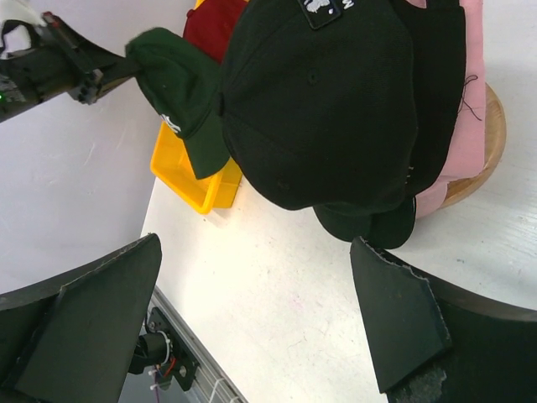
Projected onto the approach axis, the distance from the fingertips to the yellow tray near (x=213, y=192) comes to 28cm.
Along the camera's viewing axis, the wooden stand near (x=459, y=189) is 31cm out.
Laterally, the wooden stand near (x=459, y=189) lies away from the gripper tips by 19cm to the right.
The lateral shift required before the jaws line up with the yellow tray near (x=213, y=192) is 9cm to the left.
